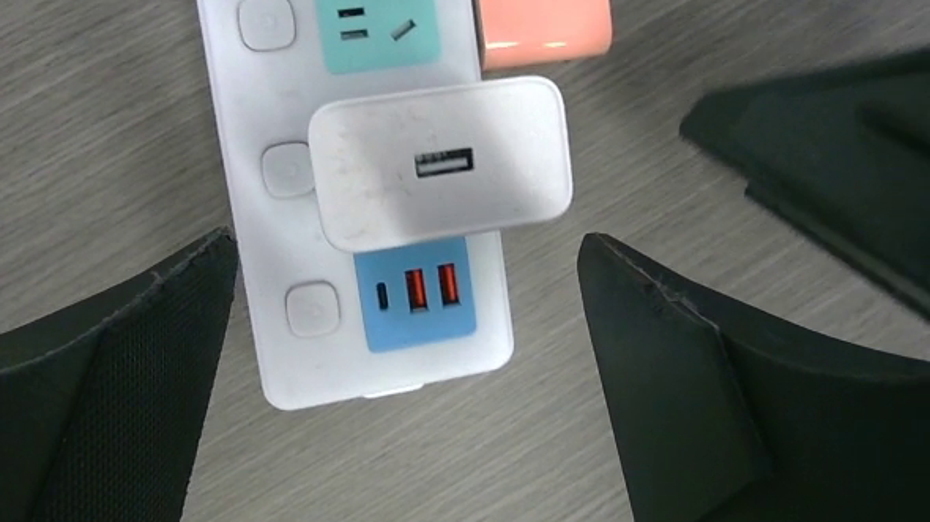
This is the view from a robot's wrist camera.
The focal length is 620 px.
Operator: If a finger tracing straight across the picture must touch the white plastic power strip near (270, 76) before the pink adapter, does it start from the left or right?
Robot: left
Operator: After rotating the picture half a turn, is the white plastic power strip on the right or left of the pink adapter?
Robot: right
